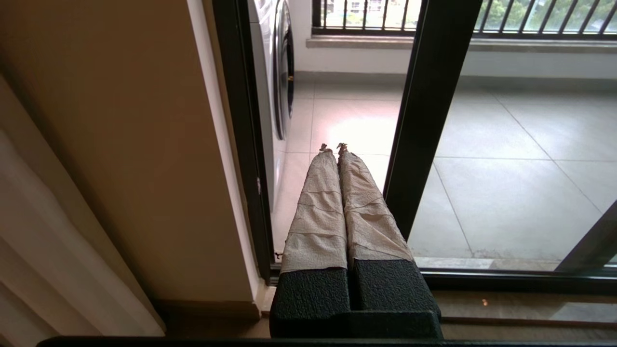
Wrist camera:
Operator: Which of pixel (166, 206) and pixel (194, 116) is at the greater distance from the camera?
Robot: pixel (166, 206)
Operator: From the camera, how far is pixel (102, 168)? Give it in m. No need to be exact. Just the number.
Robot: 0.73
Operator: How far is it from pixel (7, 149) over to pixel (194, 116)? Give it in m. No need to be exact. Just the number.
Robot: 0.37
Operator: Less than 0.41 meters between the lens and pixel (7, 149)?
Robot: No
